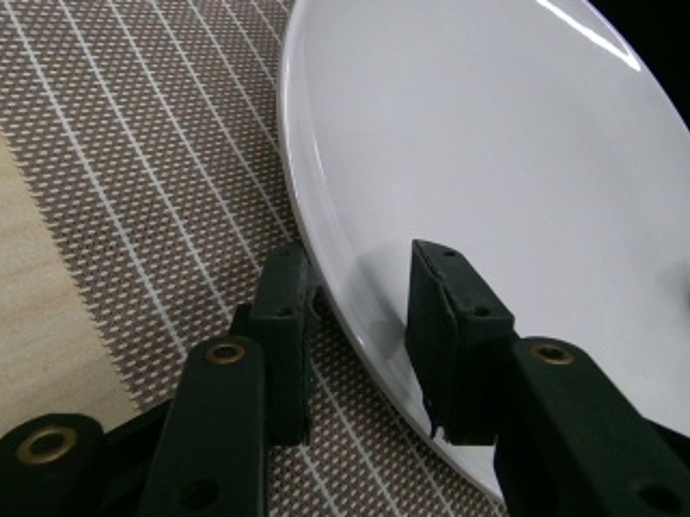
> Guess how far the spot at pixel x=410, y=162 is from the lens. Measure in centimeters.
About 13.9 centimeters
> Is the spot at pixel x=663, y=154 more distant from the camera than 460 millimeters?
No
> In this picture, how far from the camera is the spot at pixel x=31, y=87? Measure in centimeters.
About 10.3 centimeters
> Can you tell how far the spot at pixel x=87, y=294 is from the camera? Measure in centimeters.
About 9.0 centimeters
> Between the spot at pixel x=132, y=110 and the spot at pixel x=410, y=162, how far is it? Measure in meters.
About 0.077 meters
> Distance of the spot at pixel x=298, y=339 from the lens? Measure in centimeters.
About 7.2 centimeters
